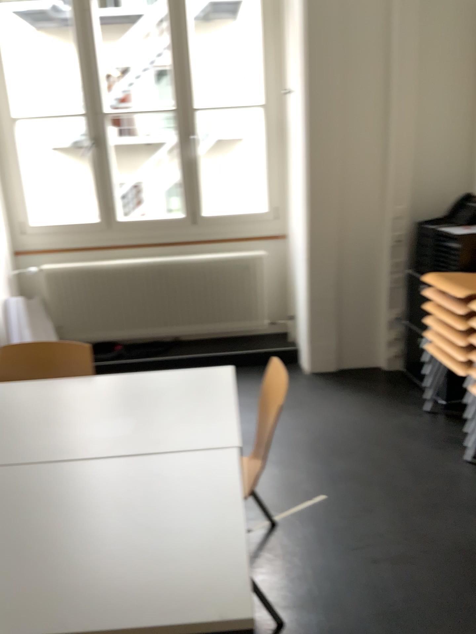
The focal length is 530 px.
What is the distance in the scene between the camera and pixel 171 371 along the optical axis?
2.14m

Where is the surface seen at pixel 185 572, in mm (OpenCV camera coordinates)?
(-108, 557, 1134)

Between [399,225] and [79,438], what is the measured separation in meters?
2.63

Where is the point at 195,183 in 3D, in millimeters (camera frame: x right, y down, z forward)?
(-299, -922, 3877)

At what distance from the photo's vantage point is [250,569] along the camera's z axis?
2.09 meters

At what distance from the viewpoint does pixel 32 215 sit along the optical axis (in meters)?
3.90

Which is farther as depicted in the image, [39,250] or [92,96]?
[39,250]

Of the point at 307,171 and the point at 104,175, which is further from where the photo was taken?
the point at 104,175

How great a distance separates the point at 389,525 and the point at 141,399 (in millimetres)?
1216

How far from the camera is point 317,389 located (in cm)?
358

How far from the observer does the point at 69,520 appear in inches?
51.7

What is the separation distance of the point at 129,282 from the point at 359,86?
204 cm

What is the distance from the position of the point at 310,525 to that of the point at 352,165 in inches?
86.7

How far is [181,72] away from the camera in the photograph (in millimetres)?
3672

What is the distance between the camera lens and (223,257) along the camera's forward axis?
395 cm

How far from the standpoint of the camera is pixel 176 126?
3742 millimetres

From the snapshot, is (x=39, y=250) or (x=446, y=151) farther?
(x=39, y=250)

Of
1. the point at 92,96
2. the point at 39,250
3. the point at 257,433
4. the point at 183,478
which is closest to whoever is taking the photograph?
the point at 183,478

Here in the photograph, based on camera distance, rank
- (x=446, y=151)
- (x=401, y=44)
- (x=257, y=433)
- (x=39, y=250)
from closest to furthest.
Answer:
(x=257, y=433), (x=401, y=44), (x=446, y=151), (x=39, y=250)

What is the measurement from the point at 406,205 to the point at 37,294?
2.68m

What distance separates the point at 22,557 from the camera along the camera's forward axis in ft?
3.95

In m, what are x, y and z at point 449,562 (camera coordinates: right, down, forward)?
(0.82, 0.98, 2.07)

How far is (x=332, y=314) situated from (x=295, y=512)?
164 cm
